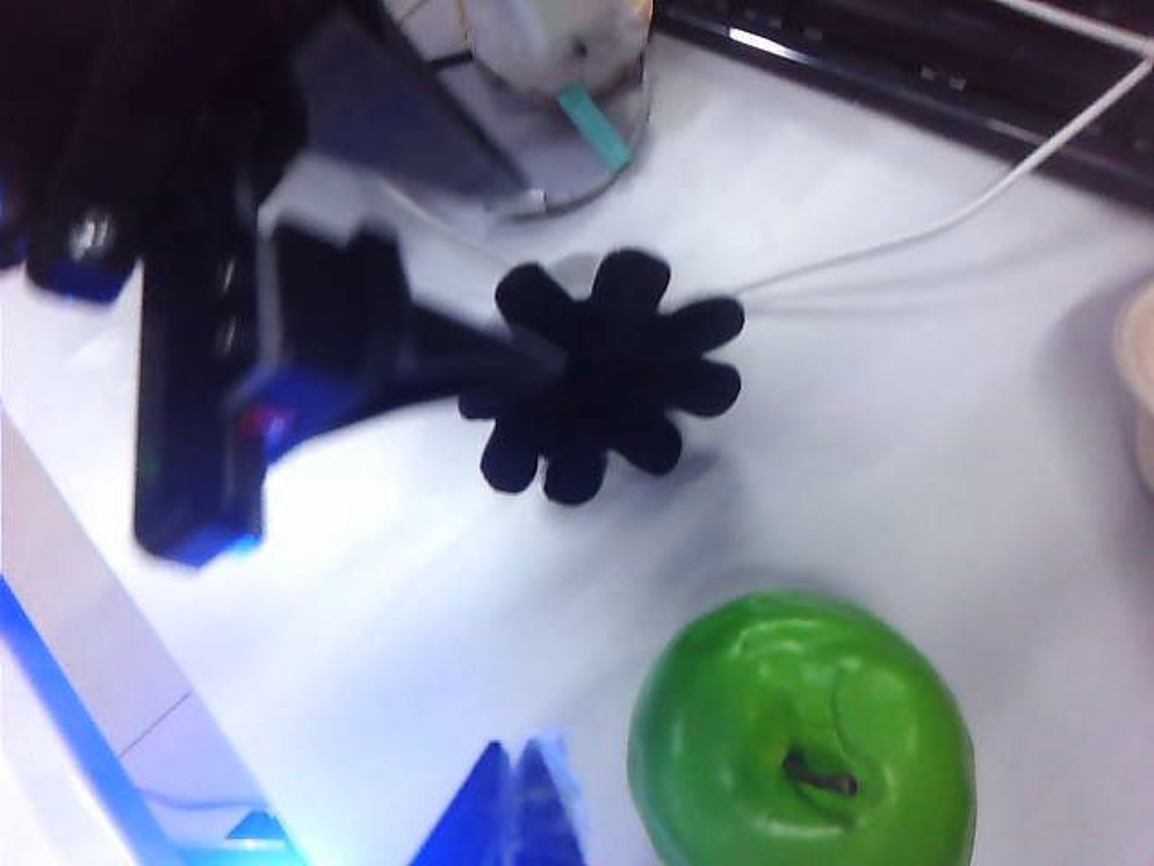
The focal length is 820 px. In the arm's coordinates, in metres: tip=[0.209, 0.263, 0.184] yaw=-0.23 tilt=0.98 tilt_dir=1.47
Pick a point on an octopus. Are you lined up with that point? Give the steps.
Octopus: pixel (604, 370)
Where the gripper would land if it went straight down: (635, 773)
Gap right in the image ~ -0.010 m
Gap up in the image ~ 0.111 m
Image right, in the arm's axes = (cos(yaw), sin(yaw)) = (cos(-0.23), sin(-0.23)) = (0.974, -0.228)
Image up, in the arm's axes = (-sin(yaw), cos(yaw)) = (0.228, 0.974)
Move = gap right * image right + gap up * image up = -0.010 * (0.974, -0.228) + 0.111 * (0.228, 0.974) = (0.016, 0.110) m
Goal = tip + move = (0.209, 0.263) + (0.016, 0.110) = (0.225, 0.373) m
Length of the move = sqrt(0.016**2 + 0.110**2) = 0.111 m
Lined up (within 0.02 m)? 0.111 >= 0.02, so no
